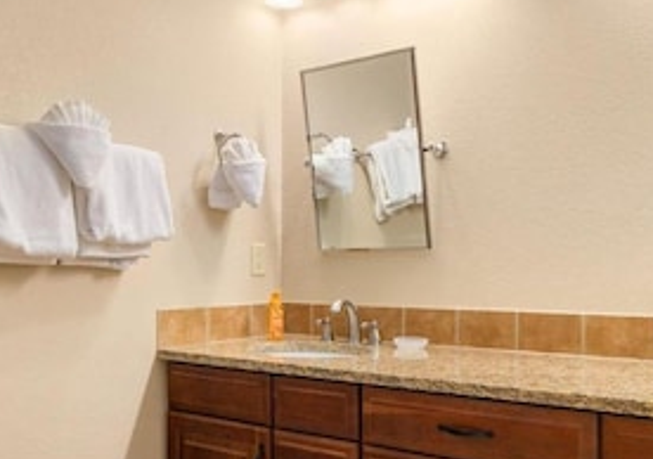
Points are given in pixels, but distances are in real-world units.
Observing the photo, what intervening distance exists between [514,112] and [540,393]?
104 cm

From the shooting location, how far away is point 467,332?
83.1 inches

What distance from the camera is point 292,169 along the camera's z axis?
8.59ft

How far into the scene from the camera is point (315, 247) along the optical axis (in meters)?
2.51

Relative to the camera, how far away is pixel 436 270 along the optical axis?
2219 millimetres

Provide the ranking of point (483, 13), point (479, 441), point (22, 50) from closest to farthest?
point (479, 441), point (22, 50), point (483, 13)

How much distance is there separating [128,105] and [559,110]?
4.14 feet

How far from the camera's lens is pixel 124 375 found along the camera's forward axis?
1.97 metres

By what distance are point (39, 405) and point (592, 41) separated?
1.82 meters

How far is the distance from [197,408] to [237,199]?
72 centimetres

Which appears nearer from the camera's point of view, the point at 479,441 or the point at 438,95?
the point at 479,441

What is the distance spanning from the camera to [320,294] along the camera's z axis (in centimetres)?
247

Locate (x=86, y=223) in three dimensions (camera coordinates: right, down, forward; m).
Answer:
(-0.62, 0.00, 1.80)

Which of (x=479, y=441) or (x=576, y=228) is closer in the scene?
(x=479, y=441)

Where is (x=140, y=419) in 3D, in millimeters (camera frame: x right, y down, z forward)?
(-565, 585, 2003)

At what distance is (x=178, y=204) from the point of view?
223cm

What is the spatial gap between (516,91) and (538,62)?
0.10m

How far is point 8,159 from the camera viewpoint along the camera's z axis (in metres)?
1.69

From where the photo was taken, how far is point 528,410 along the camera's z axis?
1362mm

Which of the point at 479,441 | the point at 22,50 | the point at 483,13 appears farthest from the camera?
the point at 483,13

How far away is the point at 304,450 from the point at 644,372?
89cm

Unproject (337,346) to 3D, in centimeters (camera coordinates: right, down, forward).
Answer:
(4, 40, 226)

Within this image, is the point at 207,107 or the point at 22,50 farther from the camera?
the point at 207,107
